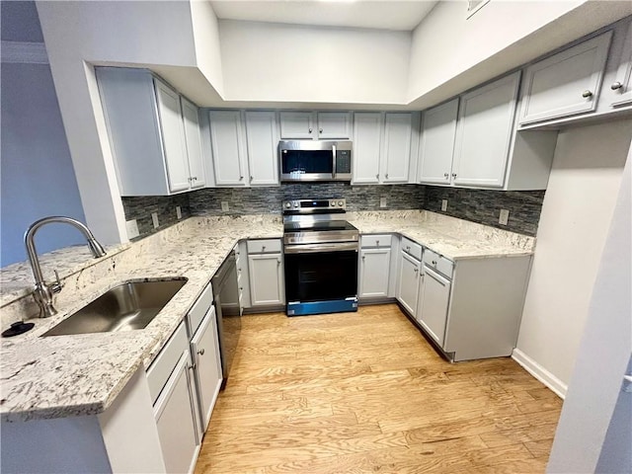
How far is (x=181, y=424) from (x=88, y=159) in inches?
65.8

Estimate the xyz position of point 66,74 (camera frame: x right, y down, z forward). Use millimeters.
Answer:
(-1488, -969, 1469)

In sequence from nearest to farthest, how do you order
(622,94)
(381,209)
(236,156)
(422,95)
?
(622,94), (422,95), (236,156), (381,209)

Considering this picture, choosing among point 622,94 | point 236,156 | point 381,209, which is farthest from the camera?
point 381,209

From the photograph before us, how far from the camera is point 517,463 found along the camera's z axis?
4.51ft

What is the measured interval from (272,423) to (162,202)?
2.07 meters

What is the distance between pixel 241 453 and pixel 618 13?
2.92 m

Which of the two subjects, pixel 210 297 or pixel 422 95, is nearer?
pixel 210 297

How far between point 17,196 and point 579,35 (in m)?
4.04

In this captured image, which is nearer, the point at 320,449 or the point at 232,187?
the point at 320,449

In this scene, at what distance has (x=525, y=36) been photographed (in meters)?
1.32

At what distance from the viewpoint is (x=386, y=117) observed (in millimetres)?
2844

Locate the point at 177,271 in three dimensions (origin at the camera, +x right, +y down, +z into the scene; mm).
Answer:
(-903, 222, 1602)

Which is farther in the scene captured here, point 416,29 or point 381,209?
point 381,209

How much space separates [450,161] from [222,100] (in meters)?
2.26

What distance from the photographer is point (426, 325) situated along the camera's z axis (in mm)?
2324

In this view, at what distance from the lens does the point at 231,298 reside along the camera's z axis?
202 centimetres

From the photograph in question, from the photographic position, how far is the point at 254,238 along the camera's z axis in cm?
260

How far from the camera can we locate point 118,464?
689 millimetres

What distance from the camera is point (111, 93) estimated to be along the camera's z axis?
1.59 meters

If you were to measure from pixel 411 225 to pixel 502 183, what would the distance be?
128cm

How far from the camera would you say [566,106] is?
1401 millimetres

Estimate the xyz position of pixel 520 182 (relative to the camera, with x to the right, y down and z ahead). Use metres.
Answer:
(1.49, -0.40, 1.79)
